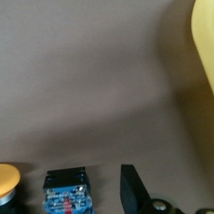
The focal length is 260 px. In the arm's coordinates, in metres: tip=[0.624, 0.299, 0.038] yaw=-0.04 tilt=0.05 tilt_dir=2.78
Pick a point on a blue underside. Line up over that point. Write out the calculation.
Blue underside: pixel (69, 200)
Spot straight below the gripper: (60, 145)
Gap right in the picture ≈ 0.008 m
Gap up in the picture ≈ -0.032 m
Picture right, in the arm's axes = (cos(yaw), sin(yaw)) = (cos(-0.04), sin(-0.04)) = (0.999, -0.040)
Picture up, in the arm's axes = (-sin(yaw), cos(yaw)) = (0.040, 0.999)
Move = gap right × picture right + gap up × picture up = 0.008 × (0.999, -0.040) + (-0.032) × (0.040, 0.999) = (0.007, -0.032) m
Target = tip + move = (0.624, 0.299) + (0.007, -0.032) = (0.631, 0.267) m
Distance to move = √(0.007² + (-0.032)²) = 0.033 m
Lined up before the move (within 0.02 m)? 0.033 ≥ 0.02, so no
